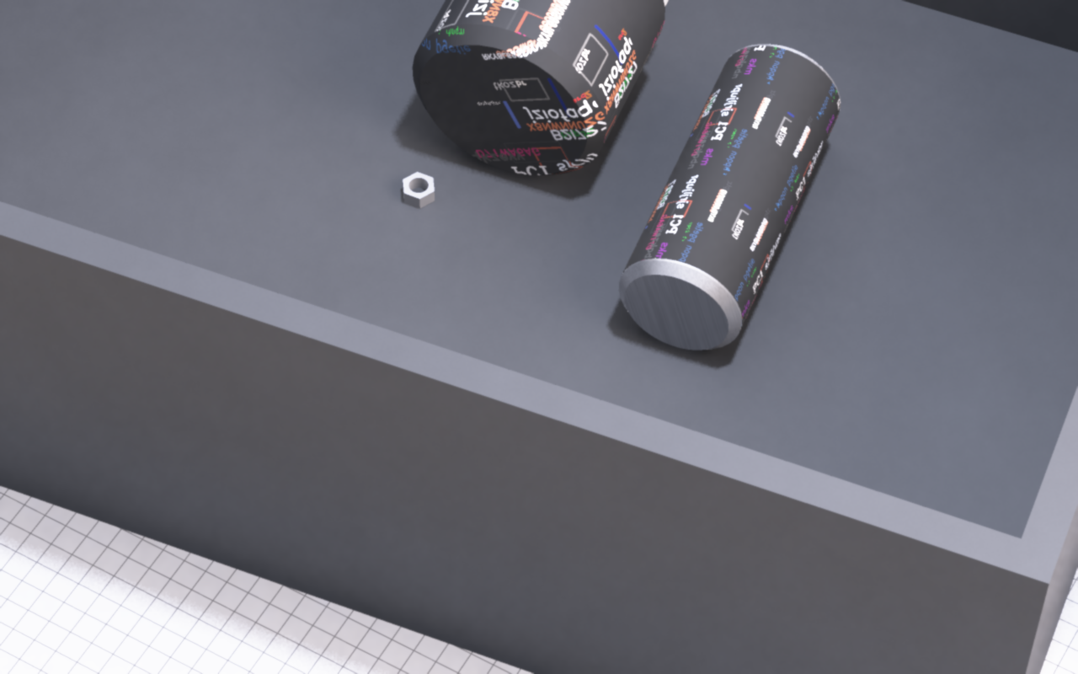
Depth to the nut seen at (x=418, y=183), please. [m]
1.36 m.
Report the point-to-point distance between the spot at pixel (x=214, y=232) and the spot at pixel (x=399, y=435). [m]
0.25 m.
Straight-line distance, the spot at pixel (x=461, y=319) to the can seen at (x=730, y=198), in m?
0.12 m.
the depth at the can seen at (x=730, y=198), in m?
1.29 m.
